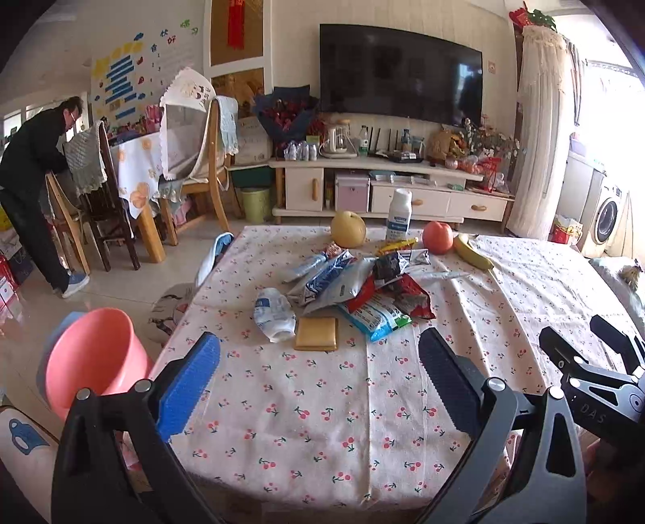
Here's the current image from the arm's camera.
Let me know the depth of the spot at pixel (191, 137). 1.18 m
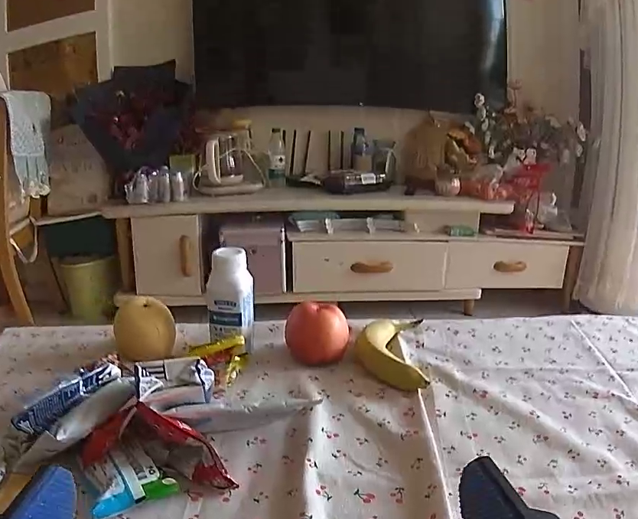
Let me know the depth of the spot at pixel (249, 66). 1.65 m
